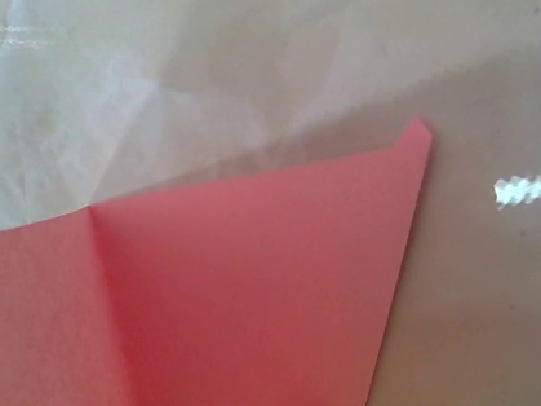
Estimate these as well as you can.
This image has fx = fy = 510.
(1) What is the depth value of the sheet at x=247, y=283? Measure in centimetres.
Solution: Looking through the camera, the sheet at x=247, y=283 is about 9.1 cm away.
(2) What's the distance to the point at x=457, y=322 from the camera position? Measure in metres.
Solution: The camera is separated from the point at x=457, y=322 by 0.069 m.
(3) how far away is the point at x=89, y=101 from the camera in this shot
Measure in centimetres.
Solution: The point at x=89, y=101 is at a depth of 11.4 cm.
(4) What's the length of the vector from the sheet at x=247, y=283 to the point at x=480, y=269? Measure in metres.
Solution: The estimated distance from the point at x=480, y=269 to the sheet at x=247, y=283 is 0.042 m.
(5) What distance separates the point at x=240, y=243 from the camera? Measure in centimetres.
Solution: In this image, the depth of the point at x=240, y=243 is roughly 9.1 cm.
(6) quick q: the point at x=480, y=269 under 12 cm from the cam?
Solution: Yes.
